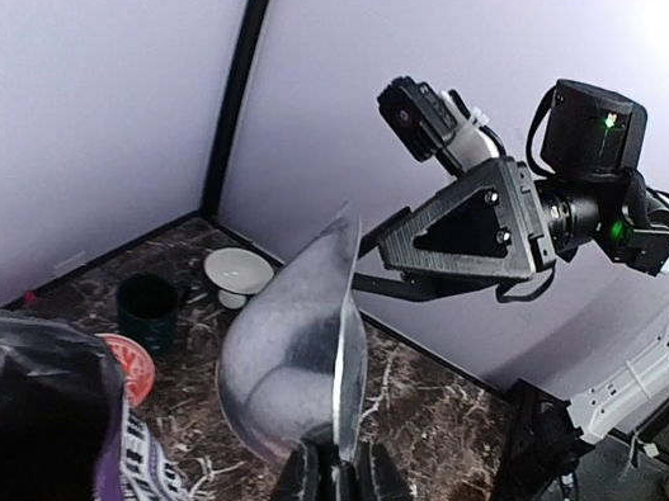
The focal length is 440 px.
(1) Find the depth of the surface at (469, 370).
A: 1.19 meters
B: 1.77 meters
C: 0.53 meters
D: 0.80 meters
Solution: D: 0.80 meters
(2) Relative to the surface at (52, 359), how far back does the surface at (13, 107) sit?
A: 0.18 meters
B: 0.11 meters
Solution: A: 0.18 meters
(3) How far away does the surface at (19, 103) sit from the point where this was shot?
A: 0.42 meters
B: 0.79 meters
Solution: A: 0.42 meters
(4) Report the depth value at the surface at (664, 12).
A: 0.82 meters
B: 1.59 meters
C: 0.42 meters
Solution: C: 0.42 meters
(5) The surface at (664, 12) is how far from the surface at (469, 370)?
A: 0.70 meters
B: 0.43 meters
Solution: A: 0.70 meters
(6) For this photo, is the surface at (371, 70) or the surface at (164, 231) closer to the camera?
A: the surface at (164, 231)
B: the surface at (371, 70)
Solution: B: the surface at (371, 70)
